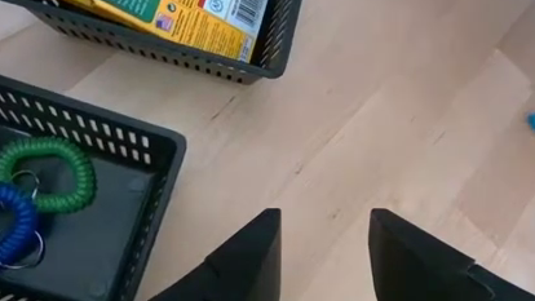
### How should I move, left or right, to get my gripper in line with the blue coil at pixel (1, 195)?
Left.

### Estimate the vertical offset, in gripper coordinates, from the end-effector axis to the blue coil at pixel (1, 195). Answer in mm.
Down by 39 mm.

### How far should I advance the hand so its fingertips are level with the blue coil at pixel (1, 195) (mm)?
101 mm.

